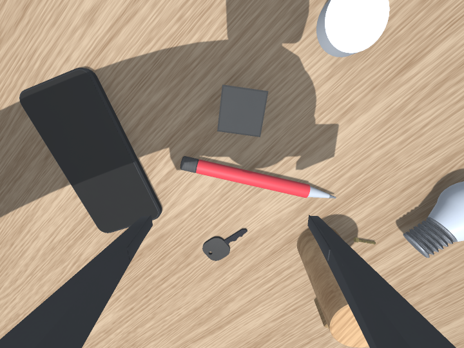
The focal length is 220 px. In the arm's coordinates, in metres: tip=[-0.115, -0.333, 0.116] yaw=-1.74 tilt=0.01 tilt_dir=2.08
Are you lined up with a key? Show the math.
Key: pixel (220, 245)
Going straight down, the gripper lands at: (232, 179)
Error right in the picture ≈ -0.012 m
Error up in the picture ≈ -0.072 m
Picture right, in the arm's axes = (cos(yaw), sin(yaw)) = (cos(-1.74), sin(-1.74)) = (-0.168, -0.986)
Picture up, in the arm's axes = (-sin(yaw), cos(yaw)) = (0.986, -0.168)
Move = error right · picture right + error up · picture up = -0.012 · (-0.168, -0.986) + (-0.072) · (0.986, -0.168) = (-0.069, 0.024) m
Goal = tip + move = (-0.115, -0.333) + (-0.069, 0.024) = (-0.184, -0.309) m
Length of the move = √((-0.069)² + 0.024²) = 0.073 m
Lined up (within 0.02 m)? 0.073 ≥ 0.02, so no
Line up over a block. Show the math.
Block: pixel (241, 110)
Going straight down, the gripper lands at: (232, 179)
Error right in the picture ≈ 0.008 m
Error up in the picture ≈ 0.064 m
Picture right, in the arm's axes = (cos(yaw), sin(yaw)) = (cos(-1.74), sin(-1.74)) = (-0.168, -0.986)
Picture up, in the arm's axes = (-sin(yaw), cos(yaw)) = (0.986, -0.168)
Move = error right · picture right + error up · picture up = 0.008 · (-0.168, -0.986) + 0.064 · (0.986, -0.168) = (0.062, -0.019) m
Goal = tip + move = (-0.115, -0.333) + (0.062, -0.019) = (-0.053, -0.352) m
Length of the move = √(0.062² + (-0.019)²) = 0.065 m
Lined up before moving (within 0.02 m)? 0.065 ≥ 0.02, so no
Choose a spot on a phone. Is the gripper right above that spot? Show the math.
Phone: pixel (91, 148)
Going straight down, the gripper lands at: (232, 179)
Error right in the picture ≈ -0.121 m
Error up in the picture ≈ 0.032 m
Picture right, in the arm's axes = (cos(yaw), sin(yaw)) = (cos(-1.74), sin(-1.74)) = (-0.168, -0.986)
Picture up, in the arm's axes = (-sin(yaw), cos(yaw)) = (0.986, -0.168)
Move = error right · picture right + error up · picture up = -0.121 · (-0.168, -0.986) + 0.032 · (0.986, -0.168) = (0.052, 0.114) m
Goal = tip + move = (-0.115, -0.333) + (0.052, 0.114) = (-0.063, -0.219) m
Length of the move = √(0.052² + 0.114²) = 0.125 m
Lined up (within 0.02 m)? 0.125 ≥ 0.02, so no
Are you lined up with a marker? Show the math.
Marker: pixel (251, 178)
Going straight down, the gripper lands at: (232, 179)
Error right in the picture ≈ 0.017 m
Error up in the picture ≈ 0.006 m
Picture right, in the arm's axes = (cos(yaw), sin(yaw)) = (cos(-1.74), sin(-1.74)) = (-0.168, -0.986)
Picture up, in the arm's axes = (-sin(yaw), cos(yaw)) = (0.986, -0.168)
Move = error right · picture right + error up · picture up = 0.017 · (-0.168, -0.986) + 0.006 · (0.986, -0.168) = (0.003, -0.018) m
Goal = tip + move = (-0.115, -0.333) + (0.003, -0.018) = (-0.112, -0.351) m
Length of the move = √(0.003² + (-0.018)²) = 0.018 m
Lined up (within 0.02 m)? 0.018 < 0.02, so yes
